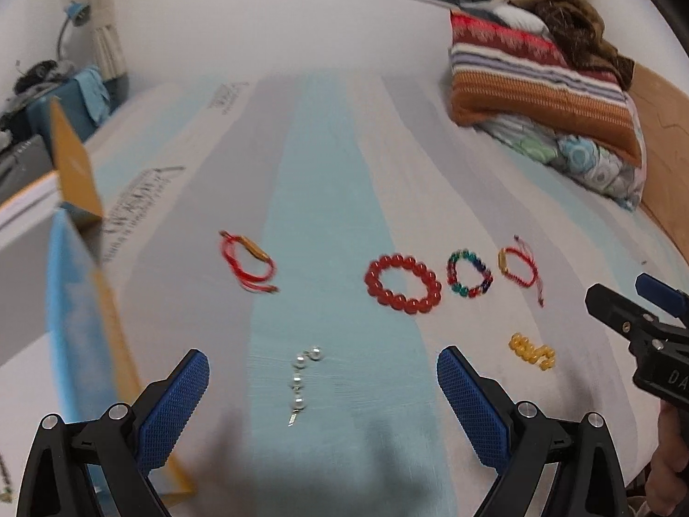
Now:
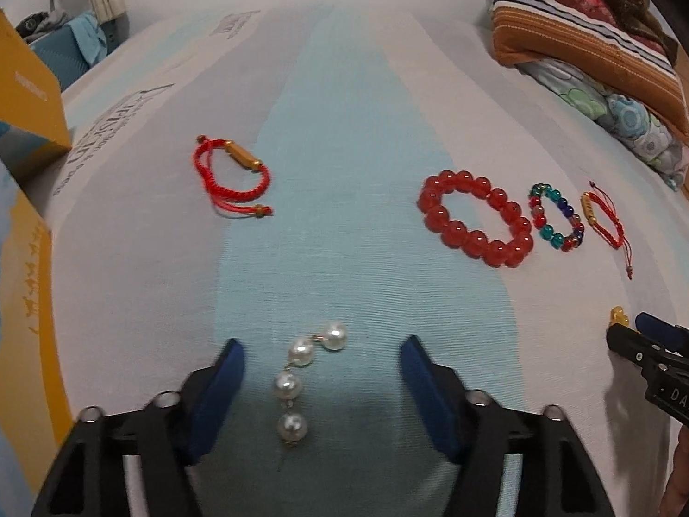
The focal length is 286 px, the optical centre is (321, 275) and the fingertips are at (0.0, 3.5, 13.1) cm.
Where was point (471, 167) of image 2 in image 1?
[406, 247]
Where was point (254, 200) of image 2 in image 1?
[267, 282]
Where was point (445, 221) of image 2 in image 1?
[379, 289]
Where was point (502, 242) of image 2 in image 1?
[416, 300]
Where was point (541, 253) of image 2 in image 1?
[449, 302]
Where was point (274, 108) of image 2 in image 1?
[272, 203]
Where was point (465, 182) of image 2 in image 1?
[397, 261]
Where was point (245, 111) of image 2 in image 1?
[250, 207]
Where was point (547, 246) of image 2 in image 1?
[455, 296]
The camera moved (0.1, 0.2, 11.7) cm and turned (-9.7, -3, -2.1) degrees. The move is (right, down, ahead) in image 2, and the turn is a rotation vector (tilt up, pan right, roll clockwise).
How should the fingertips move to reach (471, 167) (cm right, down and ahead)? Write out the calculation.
Same point in image 1: (406, 247)
Lens distortion: too large to triangulate
Estimated depth ~ 18.6 cm
Right of the camera ~ 11.5 cm
Down from the camera ~ -8.2 cm
From the fingertips = (right, down, depth) - fingertips = (11.5, -8.2, 18.6) - (0.0, 3.5, 13.1) = (11.5, -11.7, 5.5) cm
Would the fingertips close on that exact spot? no
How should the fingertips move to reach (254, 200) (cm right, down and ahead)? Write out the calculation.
Same point in image 1: (267, 282)
Lens distortion: too large to triangulate
Estimated depth ~ 15.8 cm
Right of the camera ~ -3.9 cm
Down from the camera ~ -4.3 cm
From the fingertips = (right, down, depth) - fingertips = (-3.9, -4.3, 15.8) - (0.0, 3.5, 13.1) = (-3.9, -7.8, 2.7) cm
Would the fingertips close on that exact spot? no
